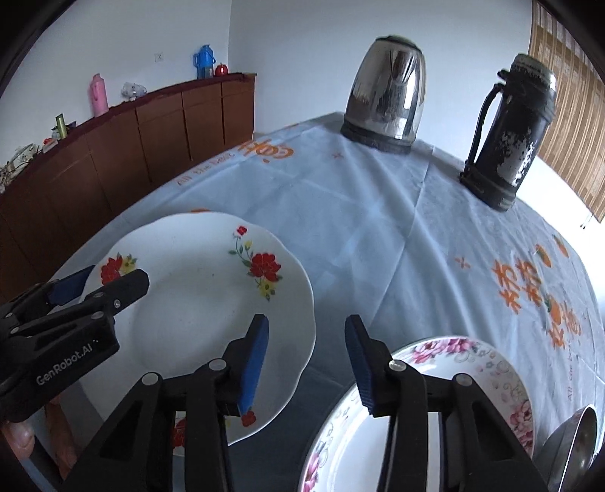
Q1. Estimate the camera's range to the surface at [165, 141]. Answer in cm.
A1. ~137.6 centimetres

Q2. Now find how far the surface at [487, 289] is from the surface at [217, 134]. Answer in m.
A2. ~2.210 metres

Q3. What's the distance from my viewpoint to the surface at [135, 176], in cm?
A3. ~131.4 centimetres

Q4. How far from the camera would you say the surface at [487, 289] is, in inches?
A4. ~7.8 inches

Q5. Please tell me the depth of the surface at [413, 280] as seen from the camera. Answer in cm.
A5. ~19.8 centimetres

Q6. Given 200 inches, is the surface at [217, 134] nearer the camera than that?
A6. yep

